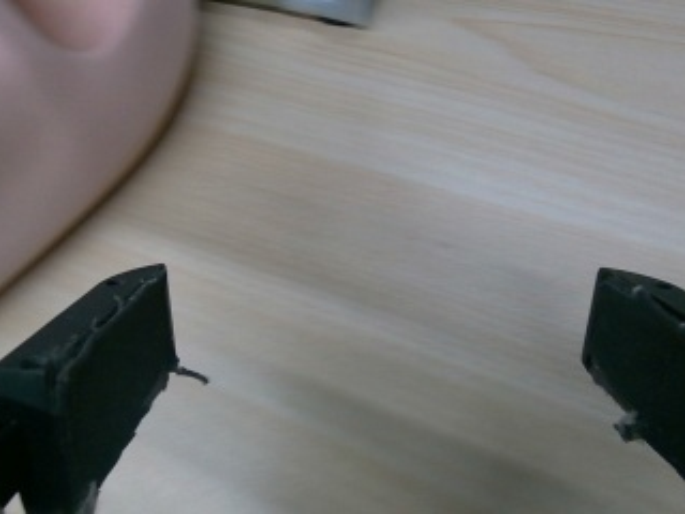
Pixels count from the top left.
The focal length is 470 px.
The pink mass at [1, 161] is at a depth of 13 cm.
Point [683, 195] is at a depth of 14 cm.
Point [501, 491] is at a depth of 12 cm.
